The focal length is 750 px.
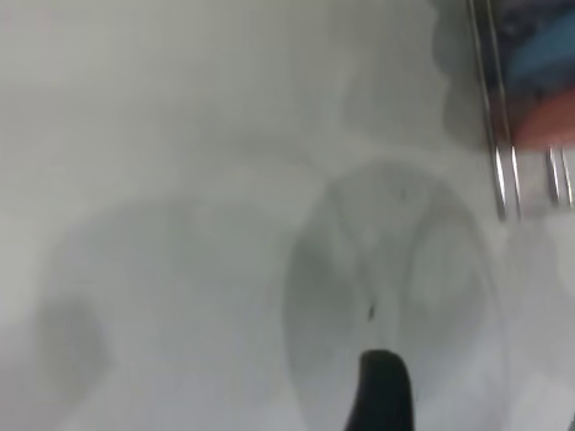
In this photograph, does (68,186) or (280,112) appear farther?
(280,112)

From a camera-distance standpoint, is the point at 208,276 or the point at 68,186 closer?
the point at 68,186

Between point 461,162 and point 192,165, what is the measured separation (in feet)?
0.643

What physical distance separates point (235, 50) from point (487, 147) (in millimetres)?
206

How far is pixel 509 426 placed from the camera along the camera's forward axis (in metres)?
0.426

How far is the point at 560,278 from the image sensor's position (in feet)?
1.657

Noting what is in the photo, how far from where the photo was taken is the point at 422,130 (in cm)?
37.1

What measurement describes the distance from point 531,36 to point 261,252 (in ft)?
0.640

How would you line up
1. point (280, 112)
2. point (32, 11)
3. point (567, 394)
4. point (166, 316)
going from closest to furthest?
1. point (32, 11)
2. point (166, 316)
3. point (280, 112)
4. point (567, 394)

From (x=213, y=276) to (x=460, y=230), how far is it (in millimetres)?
184

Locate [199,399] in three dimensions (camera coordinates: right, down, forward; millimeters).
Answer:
(-29, 60, 244)

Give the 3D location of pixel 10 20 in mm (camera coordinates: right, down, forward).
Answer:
(-73, -51, 203)

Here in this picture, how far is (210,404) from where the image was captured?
0.815 ft

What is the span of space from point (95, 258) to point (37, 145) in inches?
1.40

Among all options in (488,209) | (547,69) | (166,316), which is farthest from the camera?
(488,209)

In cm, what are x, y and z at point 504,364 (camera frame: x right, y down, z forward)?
(12.4, 8.5, 42.6)

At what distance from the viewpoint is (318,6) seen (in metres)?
0.312

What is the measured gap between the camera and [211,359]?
0.250 meters

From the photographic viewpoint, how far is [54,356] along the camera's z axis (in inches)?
8.11

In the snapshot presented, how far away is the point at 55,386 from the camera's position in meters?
0.206

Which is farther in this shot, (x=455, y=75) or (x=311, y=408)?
(x=455, y=75)

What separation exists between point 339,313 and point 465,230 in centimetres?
12.2

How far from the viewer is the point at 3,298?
19.6 cm
